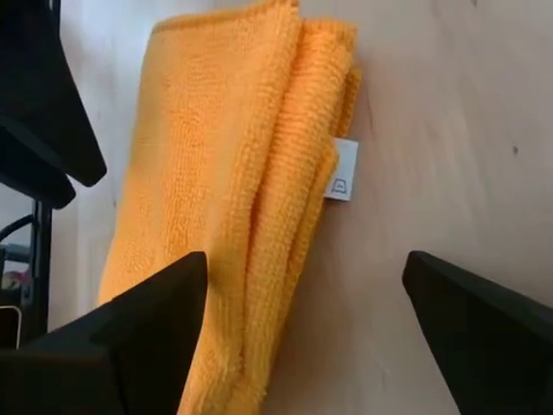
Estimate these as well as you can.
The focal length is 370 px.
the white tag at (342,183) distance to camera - 11.5 centimetres
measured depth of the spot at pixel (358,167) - 11.4 centimetres
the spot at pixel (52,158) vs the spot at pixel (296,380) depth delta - 2.5 centimetres
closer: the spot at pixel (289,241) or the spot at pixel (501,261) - the spot at pixel (501,261)
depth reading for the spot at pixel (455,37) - 10.1 centimetres
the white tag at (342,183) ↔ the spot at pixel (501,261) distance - 4.8 centimetres
